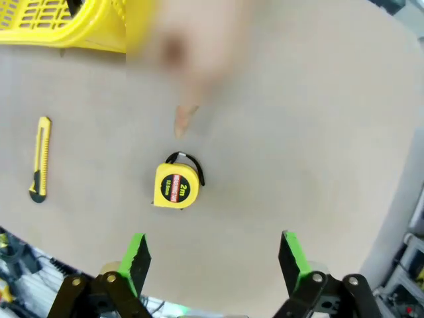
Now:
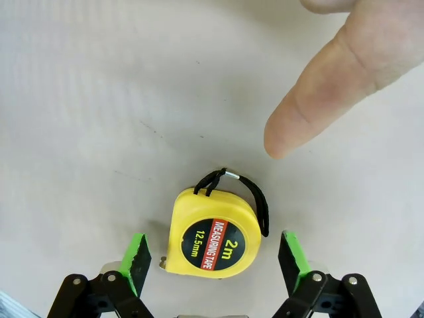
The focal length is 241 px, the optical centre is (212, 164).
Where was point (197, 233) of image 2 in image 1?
[167, 181]
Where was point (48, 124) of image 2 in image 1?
[94, 136]
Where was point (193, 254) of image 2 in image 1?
[166, 193]
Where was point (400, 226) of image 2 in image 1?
[301, 185]
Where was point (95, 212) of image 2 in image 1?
[119, 180]
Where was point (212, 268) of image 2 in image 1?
[176, 201]
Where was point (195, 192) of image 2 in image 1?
[166, 163]
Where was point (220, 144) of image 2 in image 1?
[177, 141]
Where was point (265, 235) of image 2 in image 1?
[203, 184]
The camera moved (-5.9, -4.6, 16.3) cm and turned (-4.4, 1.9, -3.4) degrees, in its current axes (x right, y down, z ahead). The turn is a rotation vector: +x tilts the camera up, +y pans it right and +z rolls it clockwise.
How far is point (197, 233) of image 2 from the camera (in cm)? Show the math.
Match in image 1: (167, 181)
Lens distortion: small
Without the rotation = (167, 181) rotated by (4.4, -1.9, 3.4) degrees = (158, 160)
Parallax in y = 160 − 233 = -73 px
Pixels from centre = 160 − 164 = -4 px
Depth = (focal length × move down − pixels from centre × move ahead) / parallax = (241 × (-4.6) − (-4) × 16.3) / (-73) = (-1108.6 − (-65.2)) / (-73) = -1043.4 / (-73) = 14.3 cm
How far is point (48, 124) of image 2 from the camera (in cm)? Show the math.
Match in image 1: (94, 136)
Lens distortion: too large to triangulate
Estimated depth ≈ 14.2 cm
